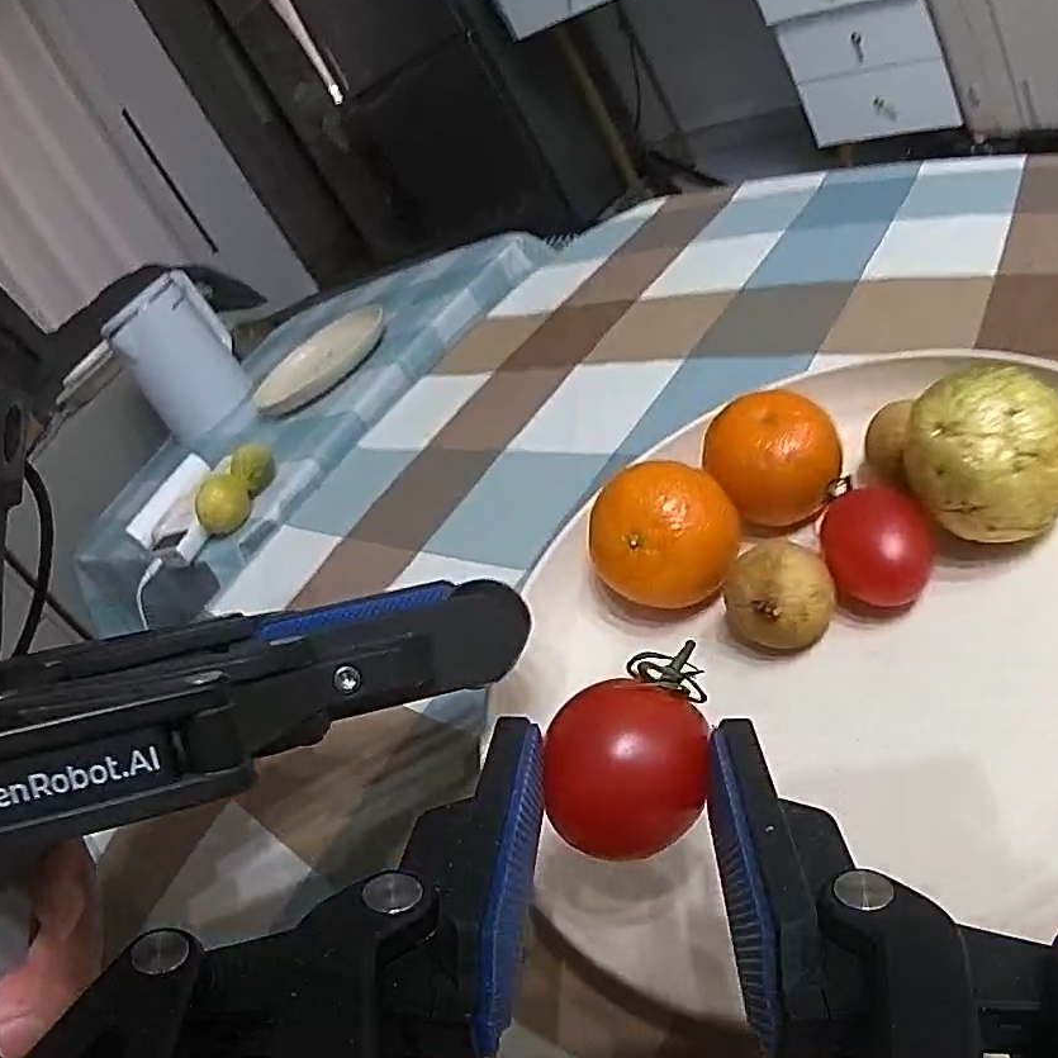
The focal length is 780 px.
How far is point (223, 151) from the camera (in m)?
2.513
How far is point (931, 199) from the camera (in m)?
0.368
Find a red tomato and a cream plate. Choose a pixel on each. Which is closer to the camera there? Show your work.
Red tomato: at (624, 752), depth: about 12.2 cm
Cream plate: at (328, 356), depth: about 87.3 cm
Depths: 12.2 < 87.3
Closer to the camera: red tomato
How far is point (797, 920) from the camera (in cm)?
7.5
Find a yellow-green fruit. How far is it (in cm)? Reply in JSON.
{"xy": [990, 460], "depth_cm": 16.8}
